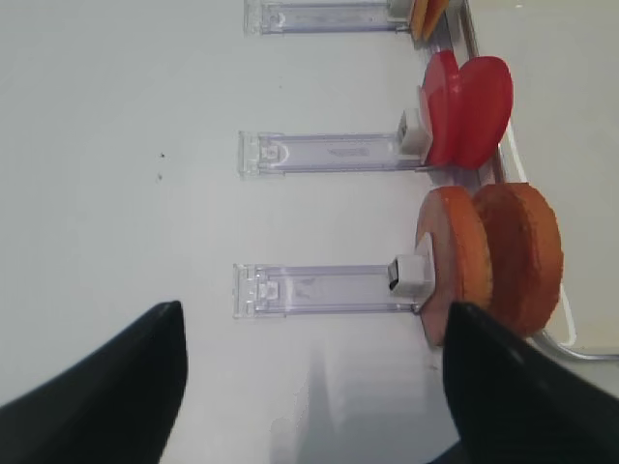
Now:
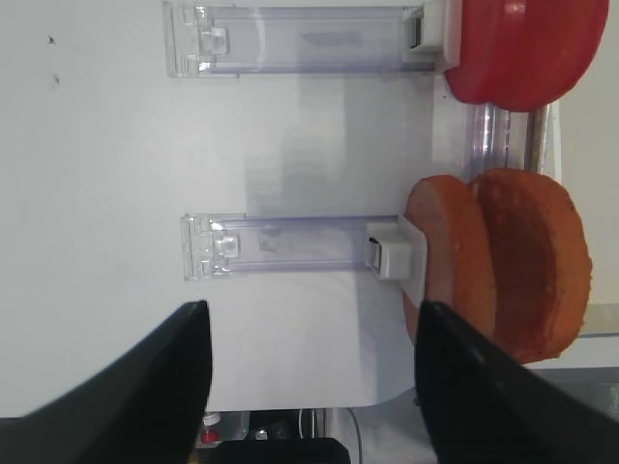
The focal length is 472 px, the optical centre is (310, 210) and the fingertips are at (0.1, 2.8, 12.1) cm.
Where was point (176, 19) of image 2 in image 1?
[245, 141]
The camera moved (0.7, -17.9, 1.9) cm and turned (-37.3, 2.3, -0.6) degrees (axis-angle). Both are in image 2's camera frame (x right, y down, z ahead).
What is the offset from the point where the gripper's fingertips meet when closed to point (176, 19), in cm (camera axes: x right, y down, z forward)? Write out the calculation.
In image 1: (245, 141)
Lens distortion: small
Without the rotation = (245, 141) rotated by (37.3, -2.3, 0.6) degrees = (197, -276)
Shift in y = -276 - 19 = -295 px
Pixels from centre = -276 - 210 = -486 px
Depth = (focal length × move down - pixels from centre × move ahead) / shift = (472 × (-17.9) - (-486) × 1.9) / (-295) = (-8448.8 - (-923.4)) / (-295) = -7525.4 / (-295) = 25.5 cm
Right of the camera = (x - centre x) × depth / focal length = (176 - 310) × 25.5 / 472 = -7.2 cm
Down from the camera = (y - centre y) × depth / focal length = (19 - 210) × 25.5 / 472 = -10.3 cm
From the fingertips = (right, down, depth) - fingertips = (-7.2, -10.3, 25.5) - (0.1, 2.8, 12.1) = (-7.3, -13.1, 13.4) cm
Is that point where the fingertips would close? no
